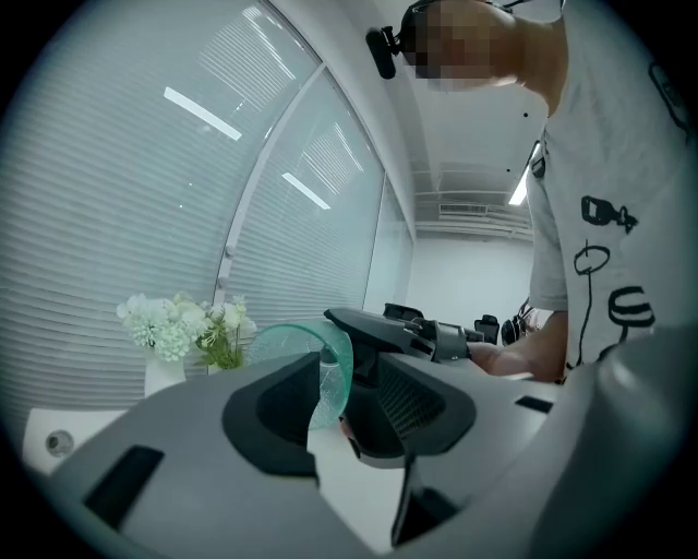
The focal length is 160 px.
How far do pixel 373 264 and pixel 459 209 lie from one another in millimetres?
2418

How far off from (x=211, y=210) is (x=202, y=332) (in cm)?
38.1

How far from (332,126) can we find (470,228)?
3.087 metres

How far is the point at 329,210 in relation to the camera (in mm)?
839

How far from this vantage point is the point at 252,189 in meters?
0.455

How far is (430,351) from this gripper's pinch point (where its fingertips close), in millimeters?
78

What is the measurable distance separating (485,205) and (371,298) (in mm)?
2811

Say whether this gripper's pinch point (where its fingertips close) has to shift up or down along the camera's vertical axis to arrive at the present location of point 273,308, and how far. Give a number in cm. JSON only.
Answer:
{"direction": "down", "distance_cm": 7.2}

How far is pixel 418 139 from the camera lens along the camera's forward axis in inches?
75.67

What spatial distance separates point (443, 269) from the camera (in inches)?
117.81

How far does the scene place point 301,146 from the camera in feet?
1.994

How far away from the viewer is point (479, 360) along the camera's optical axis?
0.415ft

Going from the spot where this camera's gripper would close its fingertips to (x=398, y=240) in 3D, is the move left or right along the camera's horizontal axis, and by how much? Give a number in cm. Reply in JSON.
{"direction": "right", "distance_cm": 66.6}

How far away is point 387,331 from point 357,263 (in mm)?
1024

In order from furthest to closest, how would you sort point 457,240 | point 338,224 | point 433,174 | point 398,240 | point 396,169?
point 457,240 → point 433,174 → point 398,240 → point 396,169 → point 338,224

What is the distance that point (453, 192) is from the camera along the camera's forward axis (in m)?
2.579

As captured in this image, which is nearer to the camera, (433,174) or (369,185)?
(369,185)

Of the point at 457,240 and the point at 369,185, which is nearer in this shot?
the point at 369,185

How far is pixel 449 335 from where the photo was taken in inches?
5.15

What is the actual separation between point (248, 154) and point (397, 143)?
2058 mm

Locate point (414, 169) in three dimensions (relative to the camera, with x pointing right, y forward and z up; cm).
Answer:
(119.1, 249.0, 189.3)

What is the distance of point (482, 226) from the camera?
2.465 metres

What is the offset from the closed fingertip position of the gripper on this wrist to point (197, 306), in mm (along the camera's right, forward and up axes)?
(-257, 105, 4)

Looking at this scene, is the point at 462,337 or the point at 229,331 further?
the point at 229,331

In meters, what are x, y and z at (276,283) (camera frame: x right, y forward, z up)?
(-0.278, 0.611, -0.027)

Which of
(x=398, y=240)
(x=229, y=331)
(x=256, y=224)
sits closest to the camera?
(x=229, y=331)

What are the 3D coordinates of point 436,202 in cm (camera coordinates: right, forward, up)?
(185.5, 300.7, 154.3)
